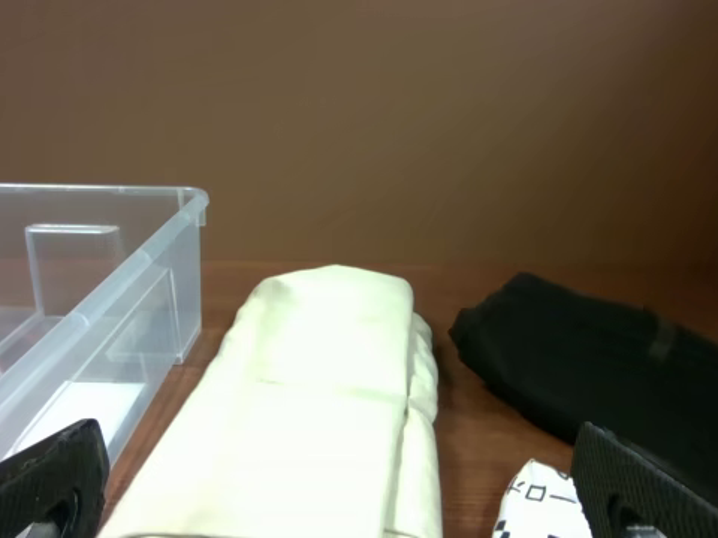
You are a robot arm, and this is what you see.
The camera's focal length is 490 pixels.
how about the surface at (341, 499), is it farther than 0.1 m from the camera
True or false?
true
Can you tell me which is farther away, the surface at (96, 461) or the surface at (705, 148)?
the surface at (705, 148)
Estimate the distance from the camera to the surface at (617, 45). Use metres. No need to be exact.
0.52 m
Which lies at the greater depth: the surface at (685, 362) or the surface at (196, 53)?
the surface at (196, 53)
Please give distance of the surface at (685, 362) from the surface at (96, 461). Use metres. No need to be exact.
0.41 m
